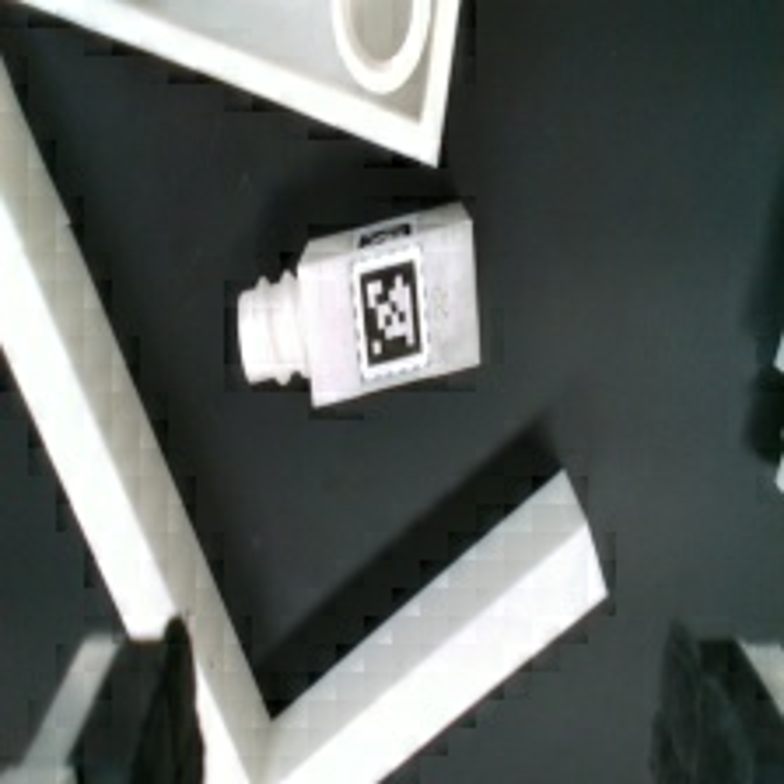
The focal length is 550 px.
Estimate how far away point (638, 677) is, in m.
0.263
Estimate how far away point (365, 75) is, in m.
0.182
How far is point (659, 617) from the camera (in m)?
0.258
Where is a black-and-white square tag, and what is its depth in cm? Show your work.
Location: (390, 313)
Edges: (359, 315), (425, 309)
Size in pixels = √((425 − 359)² + (315 − 309)²) = 66 px
Physical size ≈ 2.4 cm
Distance = focal length × physical size ÷ size in pixels = 550 × 2.4 ÷ 66 = 20.0 cm
